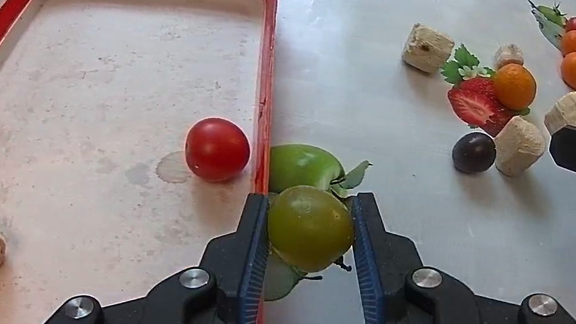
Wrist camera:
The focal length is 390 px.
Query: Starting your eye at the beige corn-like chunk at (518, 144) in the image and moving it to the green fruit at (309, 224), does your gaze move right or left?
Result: left
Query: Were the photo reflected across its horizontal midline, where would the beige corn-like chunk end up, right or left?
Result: right
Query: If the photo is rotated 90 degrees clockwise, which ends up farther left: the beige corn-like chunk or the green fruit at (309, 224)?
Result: the green fruit
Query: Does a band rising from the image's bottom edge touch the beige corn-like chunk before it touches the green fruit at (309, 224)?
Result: no
